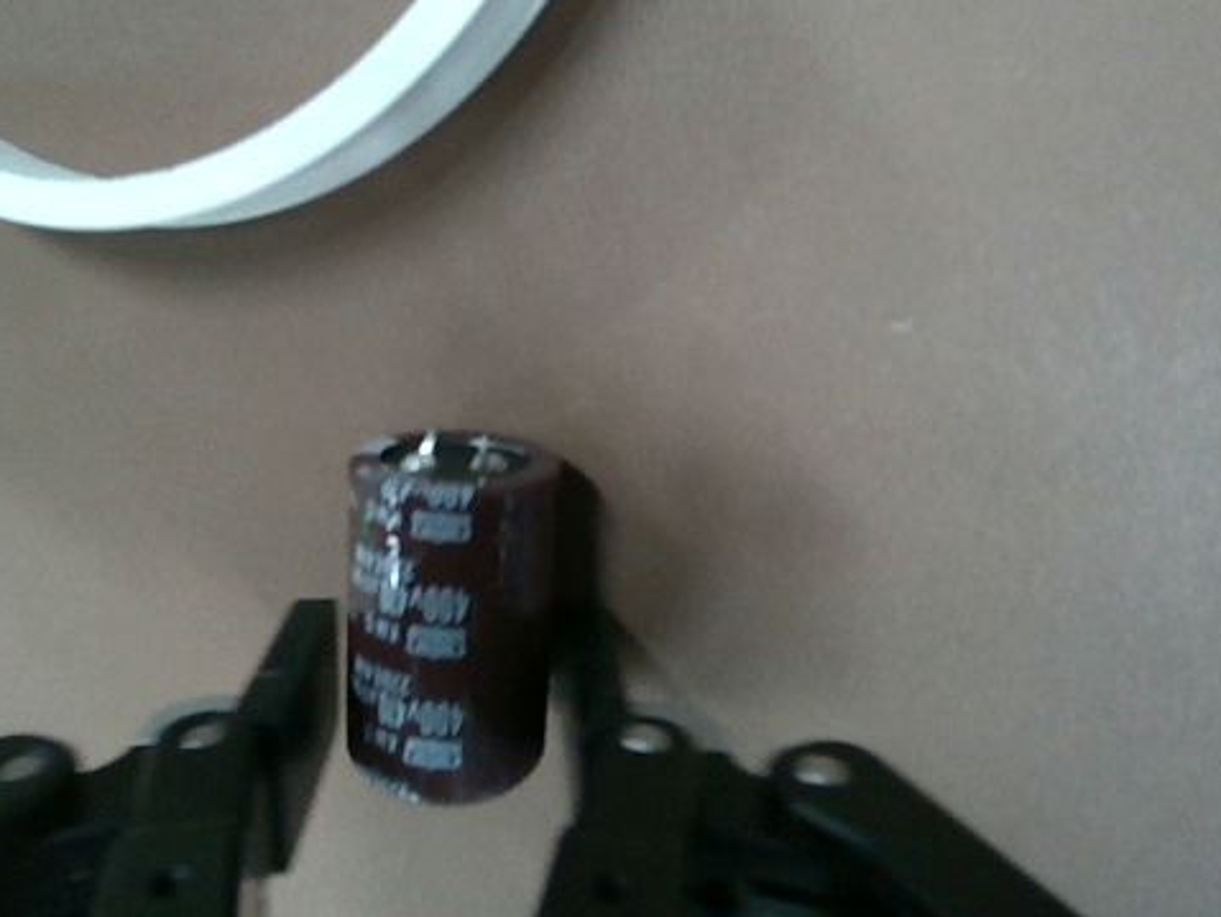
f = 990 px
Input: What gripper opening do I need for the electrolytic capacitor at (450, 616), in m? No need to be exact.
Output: 0.03 metres
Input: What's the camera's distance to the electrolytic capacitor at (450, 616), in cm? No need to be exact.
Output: 13 centimetres
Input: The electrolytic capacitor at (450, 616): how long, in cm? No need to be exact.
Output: 5 centimetres
